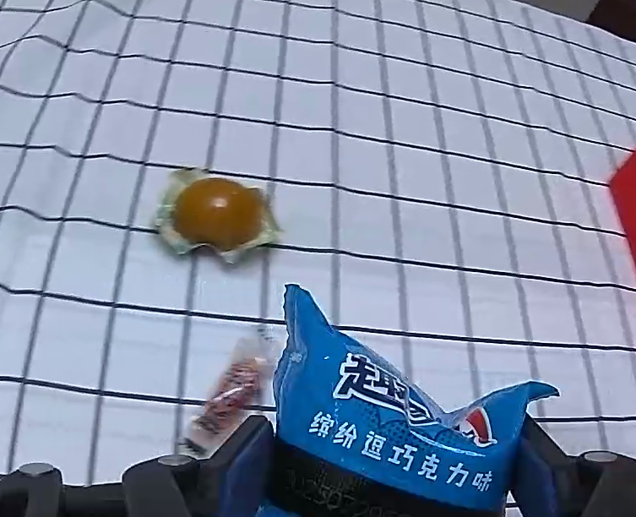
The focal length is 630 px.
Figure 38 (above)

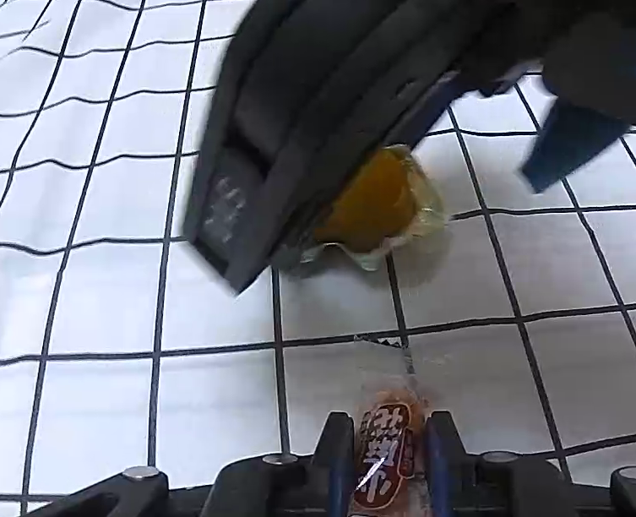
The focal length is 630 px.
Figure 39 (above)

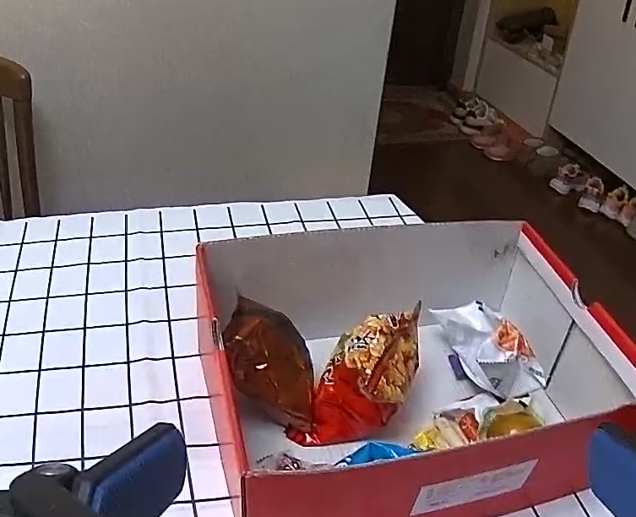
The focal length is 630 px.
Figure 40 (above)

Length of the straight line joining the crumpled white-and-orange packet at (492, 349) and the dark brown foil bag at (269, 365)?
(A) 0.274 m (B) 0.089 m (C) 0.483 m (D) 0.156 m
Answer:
D
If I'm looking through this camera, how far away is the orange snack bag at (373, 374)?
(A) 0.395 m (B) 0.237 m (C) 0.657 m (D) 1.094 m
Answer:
A
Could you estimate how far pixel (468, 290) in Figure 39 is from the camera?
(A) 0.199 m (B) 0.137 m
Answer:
A
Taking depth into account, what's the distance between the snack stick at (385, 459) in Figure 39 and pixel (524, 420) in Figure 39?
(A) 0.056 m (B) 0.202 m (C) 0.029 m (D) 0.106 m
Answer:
A
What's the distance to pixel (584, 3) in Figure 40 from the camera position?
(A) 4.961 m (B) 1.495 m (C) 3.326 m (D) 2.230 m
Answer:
D
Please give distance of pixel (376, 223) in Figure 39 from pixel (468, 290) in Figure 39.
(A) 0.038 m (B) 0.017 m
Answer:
A
